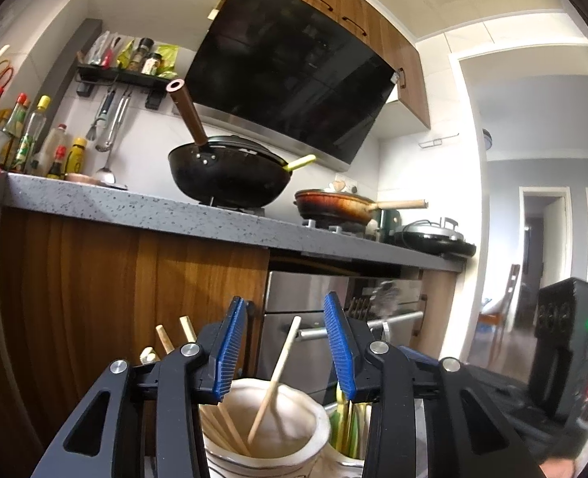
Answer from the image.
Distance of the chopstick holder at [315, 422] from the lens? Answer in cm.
approx. 11.9 cm
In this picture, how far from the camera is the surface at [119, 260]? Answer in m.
approx. 0.277 m
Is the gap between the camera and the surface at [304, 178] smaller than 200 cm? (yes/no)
yes
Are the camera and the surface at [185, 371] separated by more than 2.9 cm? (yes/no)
yes
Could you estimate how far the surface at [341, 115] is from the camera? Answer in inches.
approx. 40.9 in
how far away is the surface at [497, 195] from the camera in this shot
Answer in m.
approx. 2.145 m
